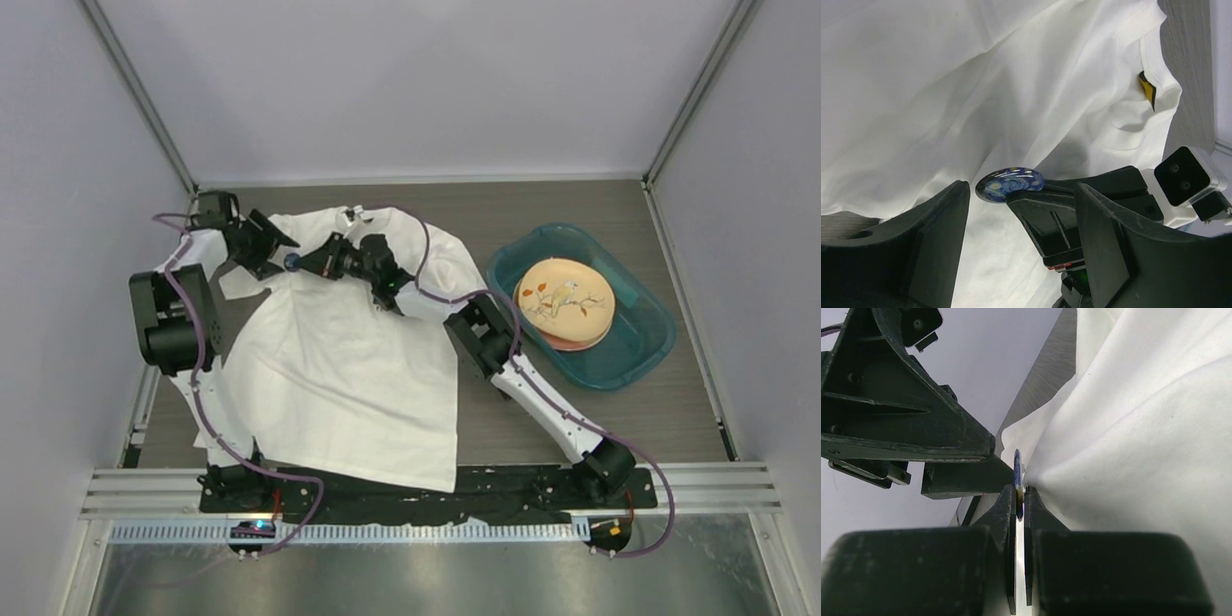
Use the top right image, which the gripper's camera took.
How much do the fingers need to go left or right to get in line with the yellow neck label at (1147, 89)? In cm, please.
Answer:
Right 14.5 cm
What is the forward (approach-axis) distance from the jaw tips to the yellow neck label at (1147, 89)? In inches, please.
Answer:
~6.4 in
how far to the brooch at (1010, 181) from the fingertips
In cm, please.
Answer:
~0.8 cm
